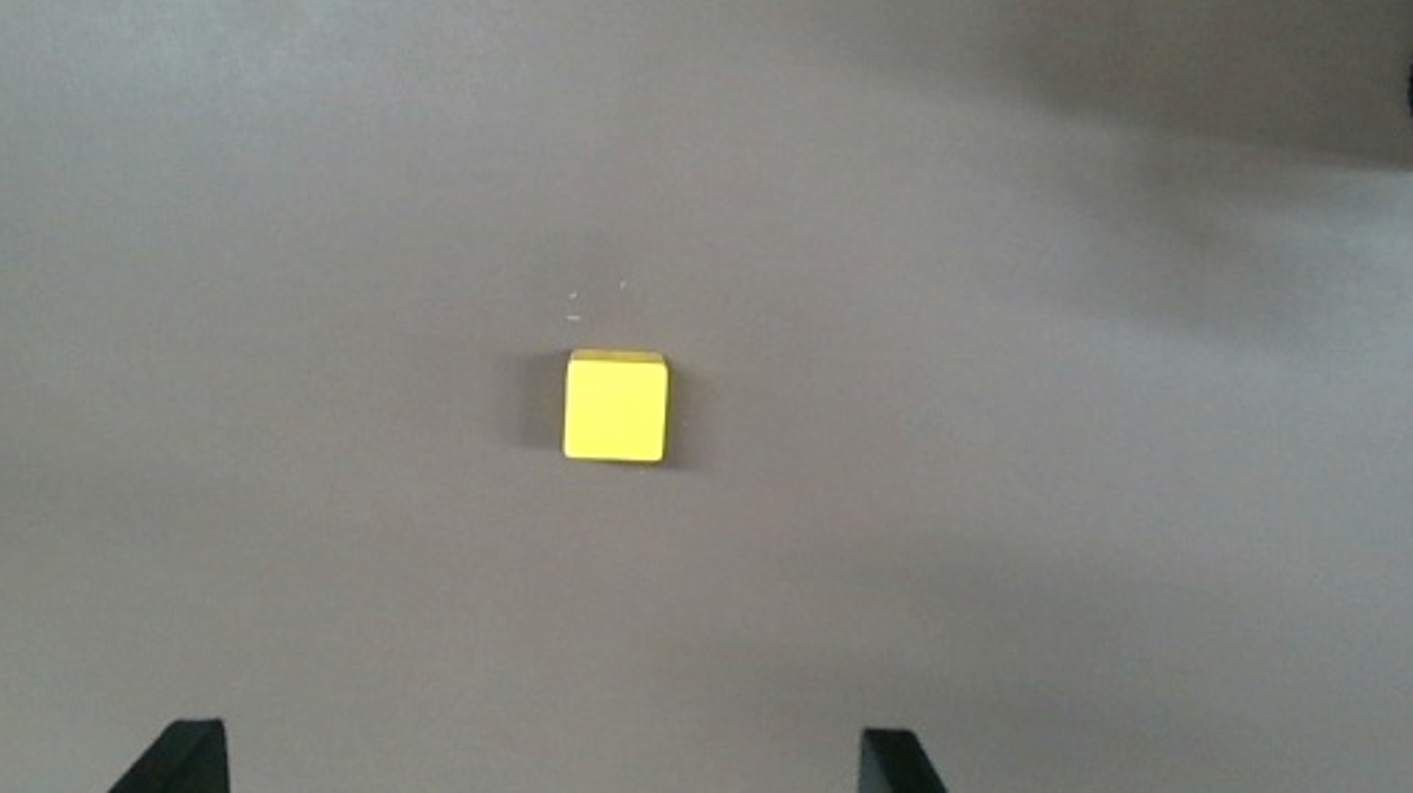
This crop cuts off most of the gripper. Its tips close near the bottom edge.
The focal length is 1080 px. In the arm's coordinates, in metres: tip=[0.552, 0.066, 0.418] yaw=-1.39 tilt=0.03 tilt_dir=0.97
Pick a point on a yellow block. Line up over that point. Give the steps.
Yellow block: at (613, 414)
Where the gripper would land: (610, 411)
Error right in the image ≈ 0.002 m
Error up in the image ≈ -0.001 m
Image right, in the arm's axes = (cos(yaw), sin(yaw)) = (cos(-1.39), sin(-1.39)) = (0.180, -0.984)
Image up, in the arm's axes = (-sin(yaw), cos(yaw)) = (0.984, 0.180)
Move = error right · image right + error up · image up = 0.002 · (0.180, -0.984) + (-0.001) · (0.984, 0.180) = (-0.001, -0.002) m
Goal = tip + move = (0.552, 0.066) + (-0.001, -0.002) = (0.551, 0.064) m
Distance to move = √((-0.001)² + (-0.002)²) = 0.002 m
Lined up to begin with (within 0.02 m)? 0.002 < 0.02, so yes
